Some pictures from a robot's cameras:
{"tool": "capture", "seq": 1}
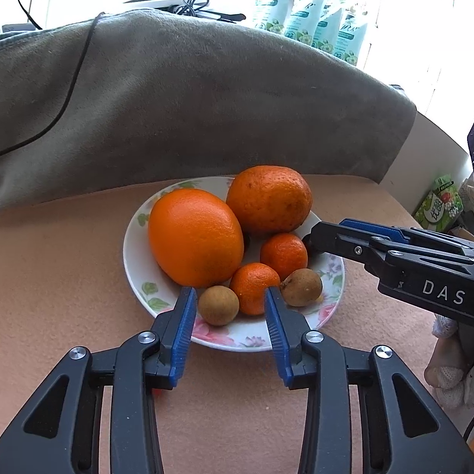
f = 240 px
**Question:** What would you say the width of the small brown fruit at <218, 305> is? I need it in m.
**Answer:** 0.026 meters

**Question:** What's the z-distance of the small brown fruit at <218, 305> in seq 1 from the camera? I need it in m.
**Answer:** 0.135 meters

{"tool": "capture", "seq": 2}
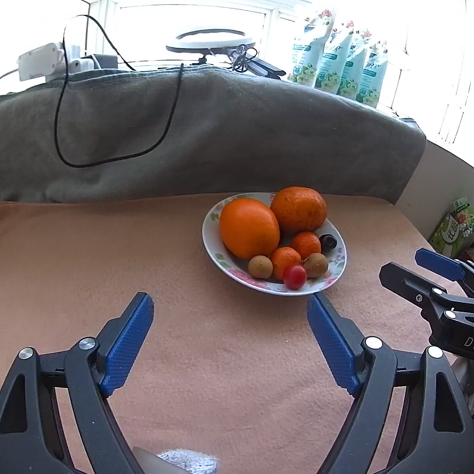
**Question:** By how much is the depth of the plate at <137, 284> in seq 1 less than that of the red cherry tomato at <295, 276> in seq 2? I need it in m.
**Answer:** 0.080 meters

